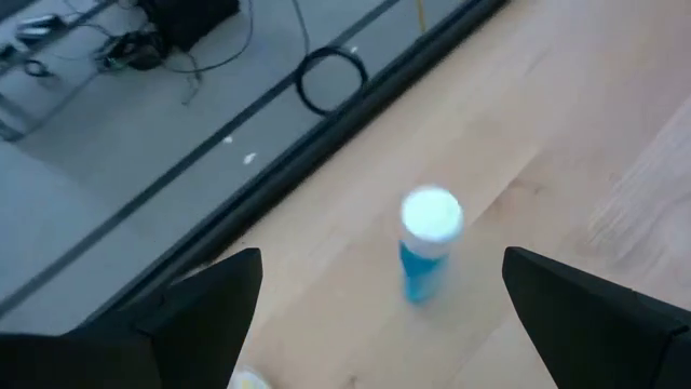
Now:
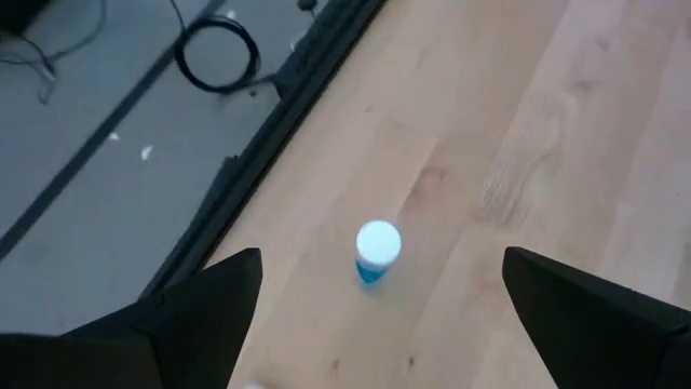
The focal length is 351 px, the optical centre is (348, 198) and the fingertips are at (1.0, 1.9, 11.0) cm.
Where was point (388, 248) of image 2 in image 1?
[441, 223]
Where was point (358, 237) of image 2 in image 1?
[405, 206]
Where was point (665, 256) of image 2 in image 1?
out of view
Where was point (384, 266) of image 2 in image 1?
[438, 248]
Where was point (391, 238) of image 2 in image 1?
[448, 211]
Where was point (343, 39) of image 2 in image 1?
[448, 33]
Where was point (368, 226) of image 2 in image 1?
[420, 193]
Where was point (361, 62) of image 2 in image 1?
[463, 61]
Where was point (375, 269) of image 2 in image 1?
[426, 256]
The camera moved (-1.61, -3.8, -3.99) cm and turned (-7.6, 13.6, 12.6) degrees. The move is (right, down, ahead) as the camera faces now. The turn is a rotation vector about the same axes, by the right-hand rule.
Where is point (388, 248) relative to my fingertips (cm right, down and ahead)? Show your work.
Same point in image 1: (441, 223)
Lens distortion: small
Without the rotation = (441, 223) rotated by (7.6, -13.6, -12.6) degrees = (354, 165)
Parallax in y = 165 - 248 = -83 px
Pixels from centre = 165 - 198 = -33 px
Depth = (focal length · move down - pixels from centre · move ahead) / parallax = (351 · (-3.8) - (-33) · (-3.99)) / (-83) = (-1333.8 - 131.67) / (-83) = -1465.47 / (-83) = 17.7 cm
Right of the camera = (x - centre x) · depth / focal length = (388 - 348) · 17.7 / 351 = 2.0 cm
Down from the camera = (y - centre y) · depth / focal length = (248 - 198) · 17.7 / 351 = 2.5 cm
Offset = (right, down, depth) - fingertips = (2.0, 2.5, 17.7) - (1.0, 1.9, 11.0) = (1.0, 0.6, 6.7) cm
Is that point where the fingertips would close? no
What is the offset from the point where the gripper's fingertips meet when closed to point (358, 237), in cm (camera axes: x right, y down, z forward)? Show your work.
Same point in image 1: (405, 206)
Lens distortion: small
Without the rotation = (405, 206) rotated by (7.6, -13.6, -12.6) degrees = (317, 156)
Parallax in y = 156 - 237 = -81 px
Pixels from centre = 156 - 198 = -42 px
Depth = (focal length · move down - pixels from centre · move ahead) / parallax = (351 · (-3.8) - (-42) · (-3.99)) / (-81) = (-1333.8 - 167.58) / (-81) = -1501.38 / (-81) = 18.5 cm
Right of the camera = (x - centre x) · depth / focal length = (358 - 348) · 18.5 / 351 = 0.5 cm
Down from the camera = (y - centre y) · depth / focal length = (237 - 198) · 18.5 / 351 = 2.1 cm
Offset = (right, down, depth) - fingertips = (0.5, 2.1, 18.5) - (1.0, 1.9, 11.0) = (-0.5, 0.2, 7.5) cm
Is that point where the fingertips would close? no
